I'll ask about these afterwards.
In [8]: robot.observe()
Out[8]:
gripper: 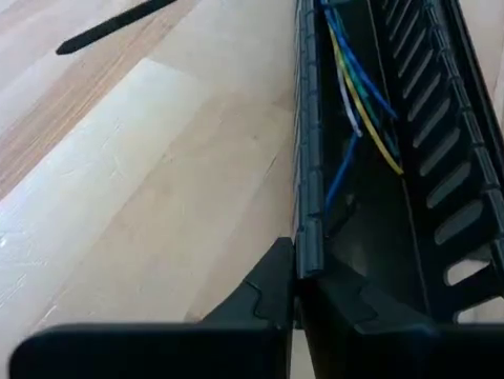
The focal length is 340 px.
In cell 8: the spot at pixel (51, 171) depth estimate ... 0.165 m
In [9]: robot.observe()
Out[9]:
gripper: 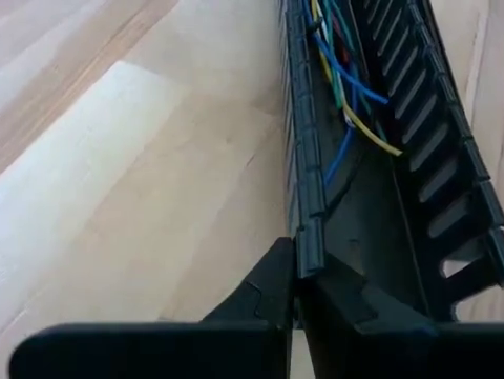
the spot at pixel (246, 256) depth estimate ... 0.150 m
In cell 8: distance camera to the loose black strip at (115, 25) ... 0.216 m
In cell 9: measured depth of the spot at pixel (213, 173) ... 0.169 m
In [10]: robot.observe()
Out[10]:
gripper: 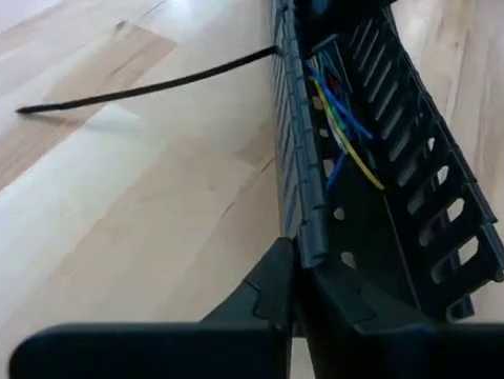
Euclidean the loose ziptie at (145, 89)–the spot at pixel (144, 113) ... 0.019 m
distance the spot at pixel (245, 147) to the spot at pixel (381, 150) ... 0.081 m
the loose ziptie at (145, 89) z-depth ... 0.218 m
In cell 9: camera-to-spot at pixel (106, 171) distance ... 0.166 m
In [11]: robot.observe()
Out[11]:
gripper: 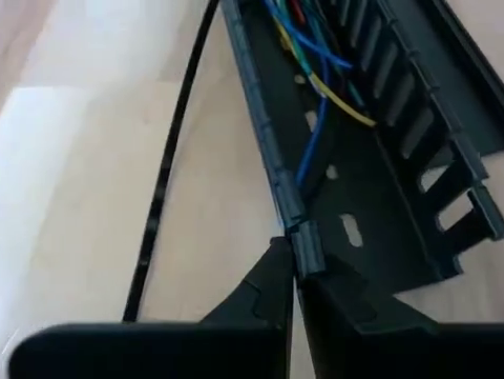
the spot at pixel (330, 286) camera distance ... 0.071 m
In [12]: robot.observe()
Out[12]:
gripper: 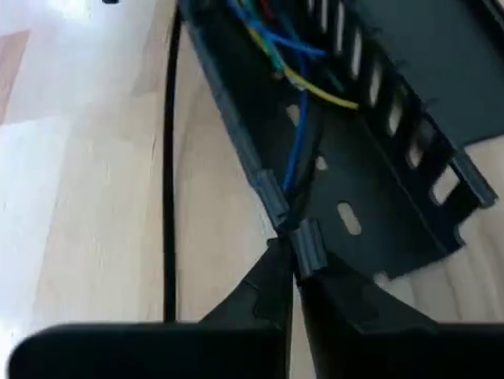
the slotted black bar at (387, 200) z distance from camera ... 0.127 m
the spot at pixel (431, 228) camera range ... 0.119 m
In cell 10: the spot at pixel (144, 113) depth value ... 0.209 m
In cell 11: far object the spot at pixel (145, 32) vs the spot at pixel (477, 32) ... The spot at pixel (145, 32)
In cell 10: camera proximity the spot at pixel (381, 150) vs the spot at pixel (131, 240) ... The spot at pixel (131, 240)
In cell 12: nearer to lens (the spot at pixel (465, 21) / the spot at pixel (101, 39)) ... The spot at pixel (465, 21)
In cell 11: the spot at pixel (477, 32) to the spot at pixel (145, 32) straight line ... 0.165 m
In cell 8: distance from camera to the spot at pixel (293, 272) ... 0.081 m
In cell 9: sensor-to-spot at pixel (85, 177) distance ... 0.164 m
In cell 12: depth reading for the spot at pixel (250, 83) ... 0.151 m
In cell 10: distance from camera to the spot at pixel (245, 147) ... 0.204 m
